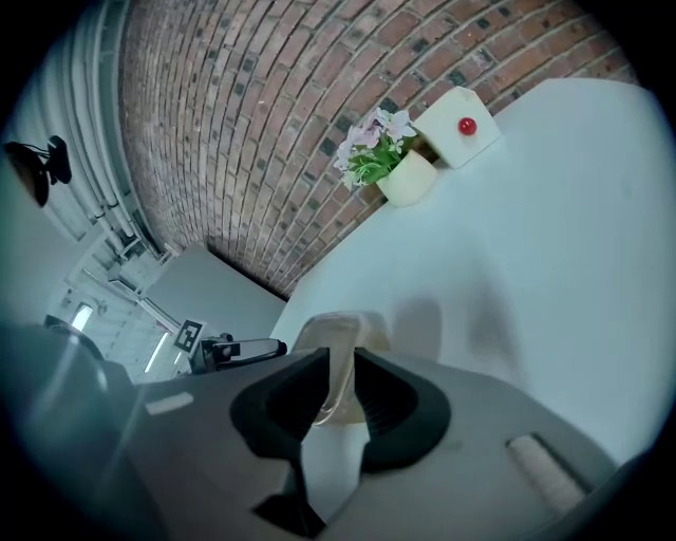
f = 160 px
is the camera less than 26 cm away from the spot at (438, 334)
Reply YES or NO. YES
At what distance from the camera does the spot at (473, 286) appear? 12.1 cm
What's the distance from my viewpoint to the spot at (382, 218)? 37.8 cm
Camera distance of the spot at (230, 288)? 92.0 cm
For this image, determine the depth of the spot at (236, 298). 91.7 cm
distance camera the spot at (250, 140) 39.0 cm
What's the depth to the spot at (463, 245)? 15.2 cm
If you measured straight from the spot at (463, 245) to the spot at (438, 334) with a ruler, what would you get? 10.3 cm
